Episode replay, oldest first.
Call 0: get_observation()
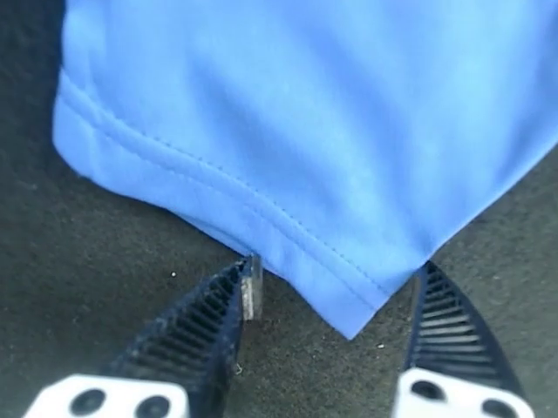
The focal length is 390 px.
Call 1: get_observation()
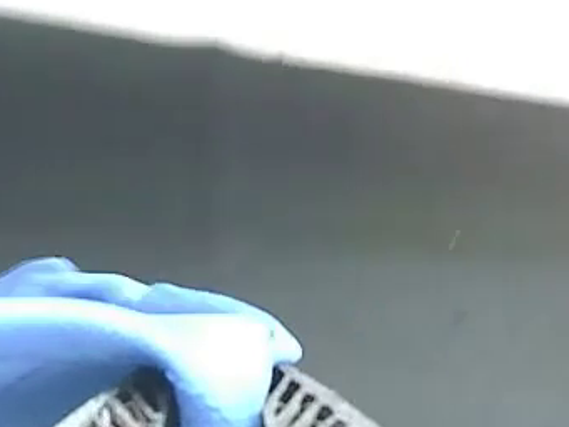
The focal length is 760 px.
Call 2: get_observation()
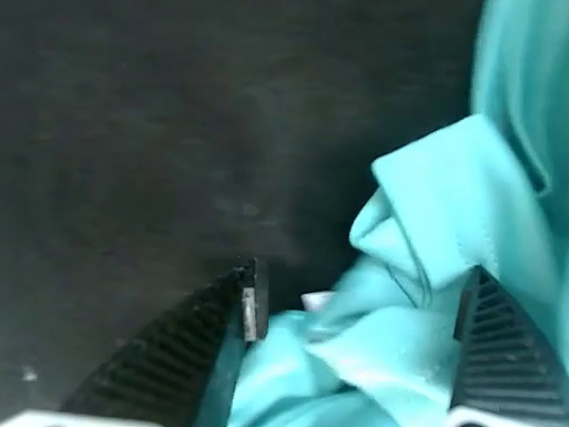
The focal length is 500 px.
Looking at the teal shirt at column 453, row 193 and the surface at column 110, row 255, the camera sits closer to the teal shirt at column 453, row 193.
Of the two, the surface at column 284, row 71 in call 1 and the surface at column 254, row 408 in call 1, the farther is the surface at column 284, row 71 in call 1.
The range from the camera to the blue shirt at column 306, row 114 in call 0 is 110 mm.
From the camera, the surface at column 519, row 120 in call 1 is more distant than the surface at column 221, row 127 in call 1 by 81 mm.
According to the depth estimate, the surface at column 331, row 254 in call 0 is 121 mm from the camera.
